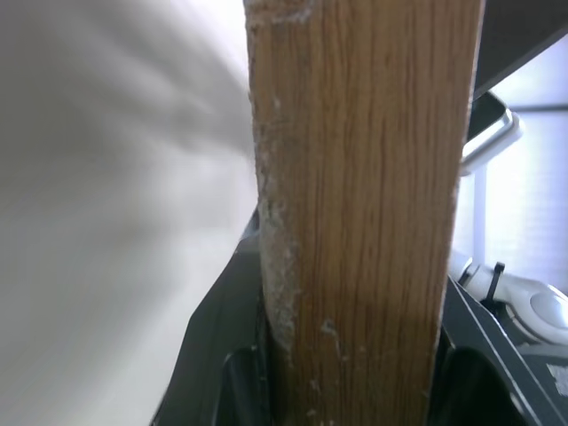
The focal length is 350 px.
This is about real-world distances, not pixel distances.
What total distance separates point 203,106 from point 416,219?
0.17m

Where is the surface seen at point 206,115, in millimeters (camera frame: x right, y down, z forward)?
(-46, -58, 206)

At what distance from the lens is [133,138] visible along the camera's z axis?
149 mm

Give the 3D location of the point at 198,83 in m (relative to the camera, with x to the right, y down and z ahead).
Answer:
(-0.048, -0.073, 0.195)

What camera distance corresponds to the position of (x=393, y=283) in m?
0.06

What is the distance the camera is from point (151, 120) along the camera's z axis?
15.9 centimetres

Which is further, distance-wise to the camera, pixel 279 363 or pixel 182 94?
pixel 182 94

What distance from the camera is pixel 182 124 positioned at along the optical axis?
18.3 cm

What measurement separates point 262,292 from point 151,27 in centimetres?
14.3

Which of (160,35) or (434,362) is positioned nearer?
(434,362)

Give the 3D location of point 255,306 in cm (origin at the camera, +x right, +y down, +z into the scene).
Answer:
(-0.5, 1.7, 6.3)

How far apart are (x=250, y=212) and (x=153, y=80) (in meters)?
0.14

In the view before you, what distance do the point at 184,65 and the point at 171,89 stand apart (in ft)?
0.06

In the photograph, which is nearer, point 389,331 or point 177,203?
point 389,331

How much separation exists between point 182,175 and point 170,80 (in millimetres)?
48

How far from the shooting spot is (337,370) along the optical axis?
61 millimetres

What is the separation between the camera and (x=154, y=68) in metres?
0.16

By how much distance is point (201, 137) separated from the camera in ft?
0.66

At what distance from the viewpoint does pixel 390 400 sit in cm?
6.1

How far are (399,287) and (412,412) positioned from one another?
2.3cm

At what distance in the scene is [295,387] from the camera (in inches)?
2.43
